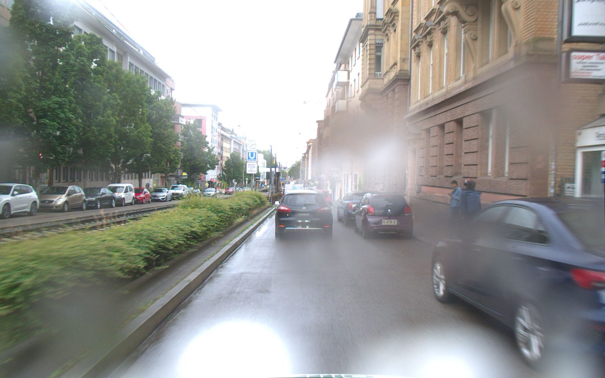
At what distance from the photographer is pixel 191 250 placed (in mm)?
10251

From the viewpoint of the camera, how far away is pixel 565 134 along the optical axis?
1283cm

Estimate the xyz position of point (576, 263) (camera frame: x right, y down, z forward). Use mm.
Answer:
(2158, 595, 4074)

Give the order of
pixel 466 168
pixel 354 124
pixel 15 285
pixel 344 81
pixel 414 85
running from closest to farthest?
pixel 15 285 → pixel 466 168 → pixel 414 85 → pixel 354 124 → pixel 344 81

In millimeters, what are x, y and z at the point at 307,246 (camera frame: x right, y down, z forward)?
(6, 1646, 14501)

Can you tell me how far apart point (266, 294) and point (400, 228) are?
30.9 feet

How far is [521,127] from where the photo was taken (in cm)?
1329

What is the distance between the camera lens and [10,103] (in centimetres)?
2480

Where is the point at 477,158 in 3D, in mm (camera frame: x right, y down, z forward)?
(5463, -835, 16358)

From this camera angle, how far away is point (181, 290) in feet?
22.8

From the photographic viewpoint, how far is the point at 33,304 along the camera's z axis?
172 inches

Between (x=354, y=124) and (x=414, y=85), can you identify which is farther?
(x=354, y=124)

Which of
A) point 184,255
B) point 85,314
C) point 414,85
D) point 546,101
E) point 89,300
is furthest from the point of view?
point 414,85

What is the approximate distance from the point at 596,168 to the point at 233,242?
861 centimetres

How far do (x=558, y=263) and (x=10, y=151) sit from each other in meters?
35.4

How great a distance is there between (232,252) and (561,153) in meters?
8.56

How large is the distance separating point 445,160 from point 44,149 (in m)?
25.0

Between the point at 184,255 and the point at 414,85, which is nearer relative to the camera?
the point at 184,255

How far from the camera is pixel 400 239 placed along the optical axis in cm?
1644

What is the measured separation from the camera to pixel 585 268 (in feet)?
12.9

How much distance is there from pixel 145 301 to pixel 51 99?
34869 millimetres

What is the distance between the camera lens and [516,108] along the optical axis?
14468 millimetres
